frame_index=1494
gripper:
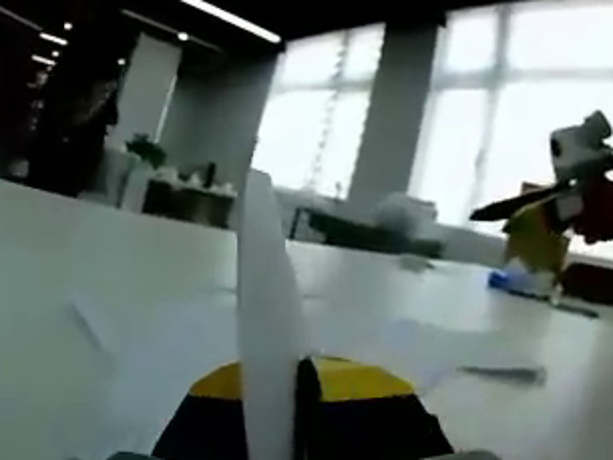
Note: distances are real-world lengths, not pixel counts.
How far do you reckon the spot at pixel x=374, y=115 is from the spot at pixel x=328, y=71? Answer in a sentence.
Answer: The direct distance between the spot at pixel x=374, y=115 and the spot at pixel x=328, y=71 works out to 0.98 m.
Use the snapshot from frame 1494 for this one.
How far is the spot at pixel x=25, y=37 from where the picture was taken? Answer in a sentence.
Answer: The spot at pixel x=25, y=37 is at a depth of 2.22 m.
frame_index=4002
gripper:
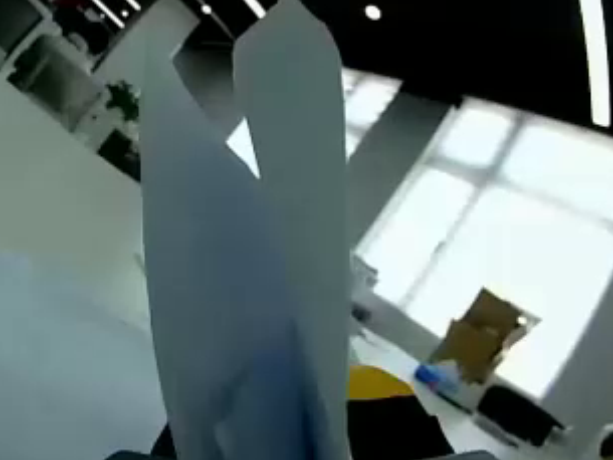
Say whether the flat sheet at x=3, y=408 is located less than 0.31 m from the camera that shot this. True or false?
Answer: true
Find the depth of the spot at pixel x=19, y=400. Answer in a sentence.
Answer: Measured from the camera, the spot at pixel x=19, y=400 is 0.13 m away.
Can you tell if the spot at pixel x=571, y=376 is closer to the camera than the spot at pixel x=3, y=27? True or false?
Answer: false
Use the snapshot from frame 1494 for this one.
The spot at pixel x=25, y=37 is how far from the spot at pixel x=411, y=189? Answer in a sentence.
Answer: The actual distance between the spot at pixel x=411, y=189 and the spot at pixel x=25, y=37 is close to 3.13 m.
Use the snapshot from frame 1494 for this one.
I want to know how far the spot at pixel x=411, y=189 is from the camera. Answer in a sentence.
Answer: The spot at pixel x=411, y=189 is at a depth of 3.27 m.
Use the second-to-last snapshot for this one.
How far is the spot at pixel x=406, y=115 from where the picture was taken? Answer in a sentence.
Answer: The spot at pixel x=406, y=115 appears at a camera distance of 3.38 m.
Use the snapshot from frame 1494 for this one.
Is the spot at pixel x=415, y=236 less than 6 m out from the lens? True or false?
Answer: true
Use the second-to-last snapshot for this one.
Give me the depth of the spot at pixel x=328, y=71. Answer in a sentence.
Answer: The picture puts the spot at pixel x=328, y=71 at a depth of 4.26 m.
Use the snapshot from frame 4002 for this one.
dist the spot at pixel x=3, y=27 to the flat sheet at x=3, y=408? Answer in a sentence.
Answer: Measured point to point, the spot at pixel x=3, y=27 and the flat sheet at x=3, y=408 are 2.13 m apart.
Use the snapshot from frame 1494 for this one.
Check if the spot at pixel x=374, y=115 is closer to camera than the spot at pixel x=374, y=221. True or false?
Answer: false
